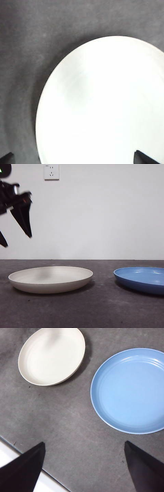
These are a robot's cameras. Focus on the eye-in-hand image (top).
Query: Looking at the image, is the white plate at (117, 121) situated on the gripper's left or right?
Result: My answer: right.
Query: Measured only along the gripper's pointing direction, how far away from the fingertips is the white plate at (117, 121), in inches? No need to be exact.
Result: Roughly 5 in.
